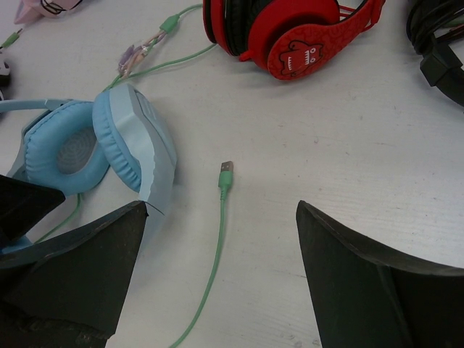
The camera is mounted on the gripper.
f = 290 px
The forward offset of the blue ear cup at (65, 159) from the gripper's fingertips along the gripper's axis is 5.0 inches.
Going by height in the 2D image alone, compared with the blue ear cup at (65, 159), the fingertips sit lower.
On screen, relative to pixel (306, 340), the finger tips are higher.
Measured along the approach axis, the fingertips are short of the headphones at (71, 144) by 5.5 inches.
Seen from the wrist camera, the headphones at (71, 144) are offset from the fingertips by 6.7 inches left.
